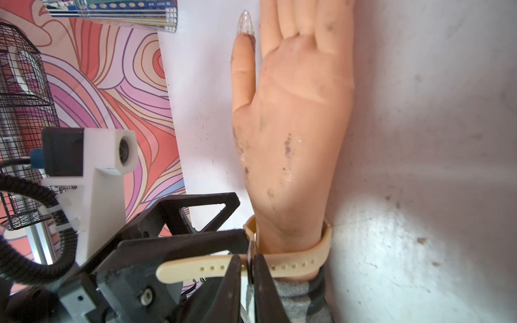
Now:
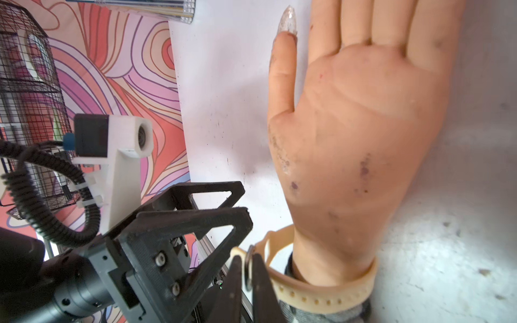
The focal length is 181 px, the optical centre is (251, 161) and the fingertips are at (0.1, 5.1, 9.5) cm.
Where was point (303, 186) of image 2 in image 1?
[252, 170]
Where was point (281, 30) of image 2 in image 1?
[240, 32]
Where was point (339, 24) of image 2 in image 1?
[278, 20]
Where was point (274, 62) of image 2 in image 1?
[233, 61]
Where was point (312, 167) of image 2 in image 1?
[257, 151]
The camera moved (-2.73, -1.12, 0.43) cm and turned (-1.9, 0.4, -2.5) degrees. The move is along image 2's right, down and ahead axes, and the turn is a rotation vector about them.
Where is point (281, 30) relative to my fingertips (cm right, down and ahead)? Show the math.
In image 1: (240, 32)
Lens distortion: small
With the camera's turn undone = (240, 32) rotated by (1.9, -0.4, 2.5) degrees = (244, 22)
Disparity in x = 244 - 281 = -37 px
Pixels from centre = 244 - 251 = -7 px
Depth = (focal length * move right - pixels from centre * move ahead) / disparity = (181 * (-2.73) - (-7) * 0.43) / (-37) = (-494.13 - (-3.01)) / (-37) = -491.12 / (-37) = 13.3 cm
Right of the camera ≈ 2.3 cm
Down from the camera ≈ -9.0 cm
Offset = (right, down, depth) - fingertips = (2.3, -9.0, 13.3) - (0.1, 5.1, 9.5) = (2.2, -14.1, 3.8) cm
Between the fingers? no
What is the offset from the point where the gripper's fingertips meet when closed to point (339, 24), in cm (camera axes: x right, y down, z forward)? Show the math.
In image 1: (278, 20)
Lens distortion: small
With the camera's turn undone = (278, 20) rotated by (1.9, -0.4, 2.5) degrees = (284, 12)
Disparity in x = 284 - 339 = -55 px
Pixels from centre = 284 - 251 = 33 px
Depth = (focal length * move right - pixels from centre * move ahead) / disparity = (181 * (-2.73) - 33 * 0.43) / (-55) = (-494.13 - 14.19) / (-55) = -508.32 / (-55) = 9.2 cm
Right of the camera ≈ 4.5 cm
Down from the camera ≈ -6.6 cm
Offset = (right, down, depth) - fingertips = (4.5, -6.6, 9.2) - (0.1, 5.1, 9.5) = (4.4, -11.7, -0.3) cm
Between the fingers? no
